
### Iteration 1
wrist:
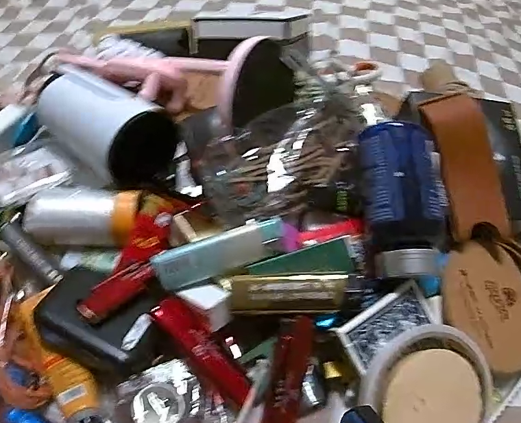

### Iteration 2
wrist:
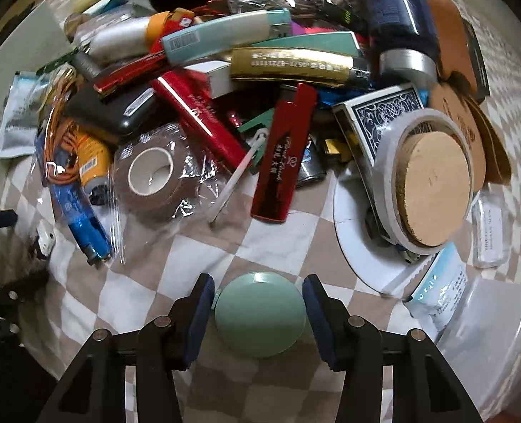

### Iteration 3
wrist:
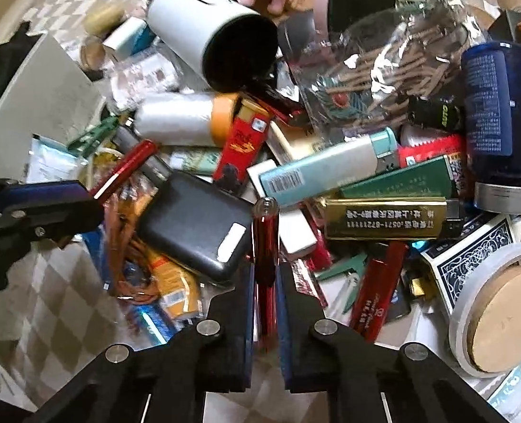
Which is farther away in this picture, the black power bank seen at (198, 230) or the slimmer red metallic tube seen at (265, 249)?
the black power bank
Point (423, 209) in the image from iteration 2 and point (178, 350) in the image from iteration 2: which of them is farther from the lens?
point (423, 209) in the image from iteration 2
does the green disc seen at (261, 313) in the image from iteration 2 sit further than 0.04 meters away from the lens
yes
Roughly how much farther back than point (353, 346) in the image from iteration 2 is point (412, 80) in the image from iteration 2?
0.030 meters
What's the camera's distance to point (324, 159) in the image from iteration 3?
0.153 meters
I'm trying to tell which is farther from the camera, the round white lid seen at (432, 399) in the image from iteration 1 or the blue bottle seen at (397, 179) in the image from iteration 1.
the blue bottle
